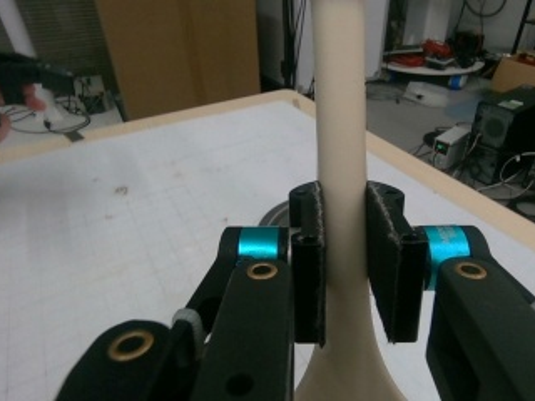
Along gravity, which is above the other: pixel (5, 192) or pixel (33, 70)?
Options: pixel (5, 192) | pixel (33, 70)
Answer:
pixel (33, 70)
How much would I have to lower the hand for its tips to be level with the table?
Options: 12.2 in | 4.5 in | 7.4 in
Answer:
7.4 in
